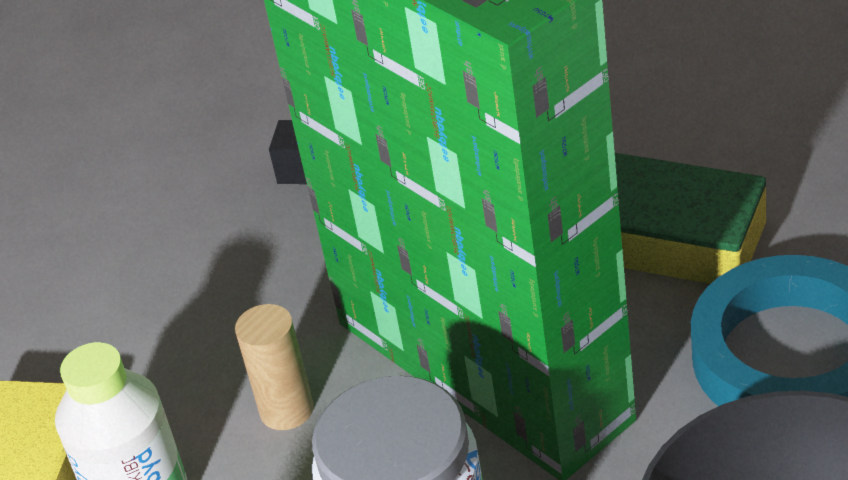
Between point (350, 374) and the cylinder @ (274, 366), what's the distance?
~0.070 metres
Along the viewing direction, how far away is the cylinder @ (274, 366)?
~0.970 metres
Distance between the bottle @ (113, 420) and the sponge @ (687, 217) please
~0.343 metres
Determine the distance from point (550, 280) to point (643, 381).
~0.160 metres
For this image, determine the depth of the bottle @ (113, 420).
~0.907 metres
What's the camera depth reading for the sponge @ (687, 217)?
~1.034 metres
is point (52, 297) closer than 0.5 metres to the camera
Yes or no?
no
